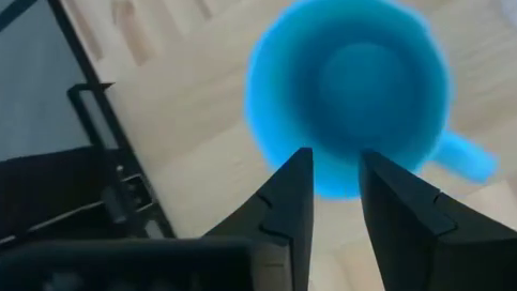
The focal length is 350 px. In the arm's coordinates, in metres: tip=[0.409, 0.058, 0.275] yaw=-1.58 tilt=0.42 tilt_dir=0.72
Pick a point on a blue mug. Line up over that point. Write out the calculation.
Blue mug: pixel (349, 78)
Going straight down, the gripper lands at: (380, 127)
Offset right in the picture ≈ -0.019 m
Offset up in the picture ≈ 0.030 m
Picture right, in the arm's axes = (cos(yaw), sin(yaw)) = (cos(-1.58), sin(-1.58)) = (-0.009, -1.000)
Picture up, in the arm's axes = (-sin(yaw), cos(yaw)) = (1.000, -0.009)
Move = offset right × picture right + offset up × picture up = -0.019 × (-0.009, -1.000) + 0.030 × (1.000, -0.009) = (0.030, 0.019) m
New position = tip + move = (0.409, 0.058) + (0.030, 0.019) = (0.439, 0.077) m
Length of the move = √(0.030² + 0.019²) = 0.036 m
Lined up before the move (within 0.02 m)? 0.036 ≥ 0.02, so no
